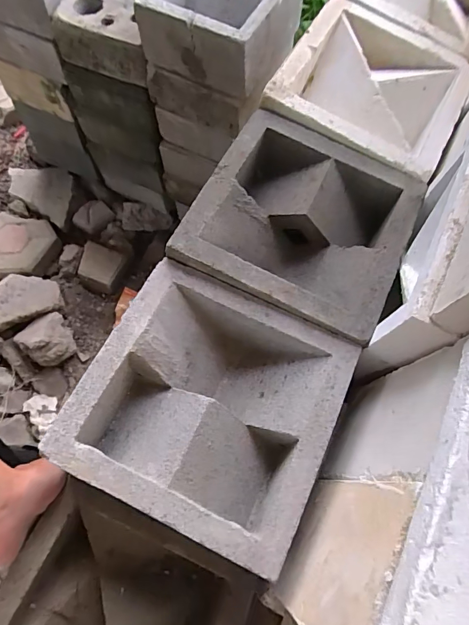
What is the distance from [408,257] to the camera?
41.2 cm

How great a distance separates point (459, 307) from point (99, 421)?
11.25 inches

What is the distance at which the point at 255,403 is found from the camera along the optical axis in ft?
1.247

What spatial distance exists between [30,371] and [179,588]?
30.90 inches

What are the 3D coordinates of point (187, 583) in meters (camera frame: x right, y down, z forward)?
(-0.045, 0.258, 0.401)

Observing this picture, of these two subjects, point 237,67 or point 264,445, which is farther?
point 237,67

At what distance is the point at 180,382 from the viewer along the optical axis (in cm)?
38.3

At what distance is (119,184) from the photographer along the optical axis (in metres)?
1.124

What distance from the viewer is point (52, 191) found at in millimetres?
1135

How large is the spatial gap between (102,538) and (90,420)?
139 millimetres

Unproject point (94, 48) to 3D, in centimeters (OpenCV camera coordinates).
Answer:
(-25.5, -48.0, 77.3)

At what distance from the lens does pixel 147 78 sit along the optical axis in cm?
77.6

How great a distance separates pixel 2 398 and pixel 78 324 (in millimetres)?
249

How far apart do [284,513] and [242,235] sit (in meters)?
0.255

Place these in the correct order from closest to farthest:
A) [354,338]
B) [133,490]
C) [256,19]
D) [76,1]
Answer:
[133,490]
[354,338]
[256,19]
[76,1]

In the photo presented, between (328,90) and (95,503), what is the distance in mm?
521

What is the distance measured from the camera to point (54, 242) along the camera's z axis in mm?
1127

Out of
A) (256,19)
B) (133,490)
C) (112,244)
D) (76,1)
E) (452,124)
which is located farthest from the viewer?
(112,244)

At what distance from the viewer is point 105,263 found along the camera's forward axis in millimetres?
1100

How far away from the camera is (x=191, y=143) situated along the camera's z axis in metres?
0.864

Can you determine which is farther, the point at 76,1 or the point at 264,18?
the point at 76,1

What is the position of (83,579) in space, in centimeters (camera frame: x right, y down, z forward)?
(-13.9, 24.7, 38.7)

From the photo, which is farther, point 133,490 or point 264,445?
point 264,445
